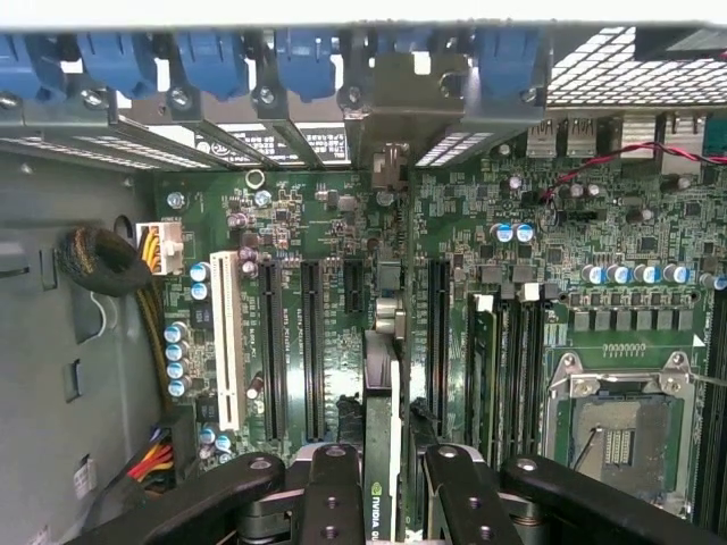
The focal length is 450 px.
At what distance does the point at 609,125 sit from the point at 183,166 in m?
0.184

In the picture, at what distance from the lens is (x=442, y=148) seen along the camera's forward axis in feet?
0.495

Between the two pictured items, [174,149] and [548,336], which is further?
[548,336]

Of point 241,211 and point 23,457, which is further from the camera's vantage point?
point 241,211

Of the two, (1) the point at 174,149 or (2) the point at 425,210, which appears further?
(2) the point at 425,210

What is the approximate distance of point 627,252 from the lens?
0.718ft

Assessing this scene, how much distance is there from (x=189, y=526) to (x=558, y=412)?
0.200m

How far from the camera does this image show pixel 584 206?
215 millimetres

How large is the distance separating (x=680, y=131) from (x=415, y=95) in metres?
0.143

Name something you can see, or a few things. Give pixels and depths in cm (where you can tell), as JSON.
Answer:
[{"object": "gpu", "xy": [379, 375]}, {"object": "motherboard", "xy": [342, 227], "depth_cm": 21.6}, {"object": "open processor socket", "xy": [618, 436], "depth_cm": 23.0}]

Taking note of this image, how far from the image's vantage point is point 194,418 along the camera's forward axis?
225 mm

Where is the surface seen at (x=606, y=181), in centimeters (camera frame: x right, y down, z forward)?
(11.7, -4.7, 21.4)

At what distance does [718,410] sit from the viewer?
22.8 centimetres

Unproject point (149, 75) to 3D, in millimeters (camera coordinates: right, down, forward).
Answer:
(-47, -44, 97)

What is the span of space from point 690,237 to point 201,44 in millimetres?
235

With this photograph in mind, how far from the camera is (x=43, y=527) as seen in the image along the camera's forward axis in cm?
15.0

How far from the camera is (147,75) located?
0.314ft

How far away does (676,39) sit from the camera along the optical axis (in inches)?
3.03
